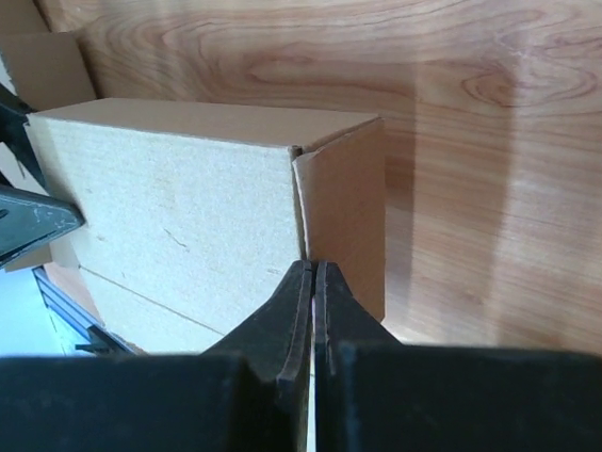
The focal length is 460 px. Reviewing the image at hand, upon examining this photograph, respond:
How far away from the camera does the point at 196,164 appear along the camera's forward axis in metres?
0.161

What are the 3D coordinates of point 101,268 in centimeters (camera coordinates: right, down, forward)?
(-10.7, 2.3, 24.9)

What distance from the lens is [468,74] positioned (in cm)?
17.4

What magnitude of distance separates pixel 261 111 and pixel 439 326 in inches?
5.52

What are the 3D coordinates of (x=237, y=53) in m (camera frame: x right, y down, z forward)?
(-0.036, -0.097, 0.256)

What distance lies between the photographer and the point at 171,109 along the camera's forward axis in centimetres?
20.9

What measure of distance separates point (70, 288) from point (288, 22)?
606 mm

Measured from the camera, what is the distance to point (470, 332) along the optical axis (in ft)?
0.728

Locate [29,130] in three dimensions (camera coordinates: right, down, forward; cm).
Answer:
(-14.2, -5.0, 24.1)

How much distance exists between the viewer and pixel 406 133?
0.203 m

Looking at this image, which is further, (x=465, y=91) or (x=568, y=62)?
(x=465, y=91)

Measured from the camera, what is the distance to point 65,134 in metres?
0.215

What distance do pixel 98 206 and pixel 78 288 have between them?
498 mm

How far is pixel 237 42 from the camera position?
0.827 feet

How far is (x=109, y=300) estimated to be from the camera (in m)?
0.262

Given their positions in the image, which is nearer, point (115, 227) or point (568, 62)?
point (568, 62)

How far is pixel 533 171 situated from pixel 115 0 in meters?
0.294

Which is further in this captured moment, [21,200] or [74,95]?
[74,95]

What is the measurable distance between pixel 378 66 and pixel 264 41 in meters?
0.072

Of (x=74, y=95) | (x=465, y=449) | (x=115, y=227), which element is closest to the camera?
(x=465, y=449)

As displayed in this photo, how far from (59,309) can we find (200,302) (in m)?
0.696

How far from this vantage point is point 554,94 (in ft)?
0.512

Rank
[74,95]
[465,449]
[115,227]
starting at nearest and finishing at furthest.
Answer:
[465,449] → [115,227] → [74,95]
